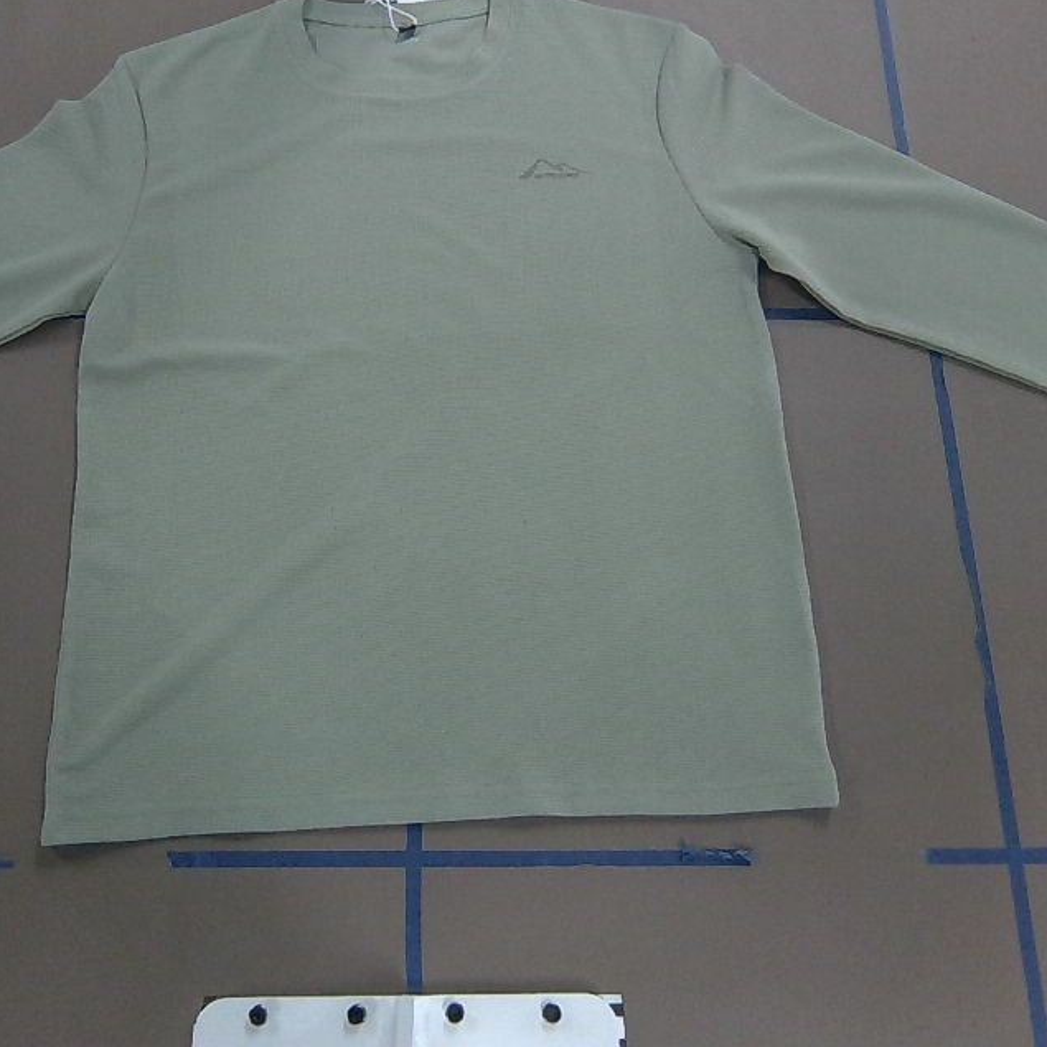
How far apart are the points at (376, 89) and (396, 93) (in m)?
0.017
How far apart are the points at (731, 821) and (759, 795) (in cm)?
2.6
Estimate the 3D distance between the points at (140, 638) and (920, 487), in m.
0.576
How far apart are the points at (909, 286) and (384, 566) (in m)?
0.467
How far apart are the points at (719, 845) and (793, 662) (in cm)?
13.4
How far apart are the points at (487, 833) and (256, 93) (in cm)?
62.1
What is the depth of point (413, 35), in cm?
98.2
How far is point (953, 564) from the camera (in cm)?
82.9
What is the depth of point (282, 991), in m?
0.725
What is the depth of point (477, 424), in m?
0.867
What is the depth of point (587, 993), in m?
0.722
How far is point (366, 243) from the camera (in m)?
0.923
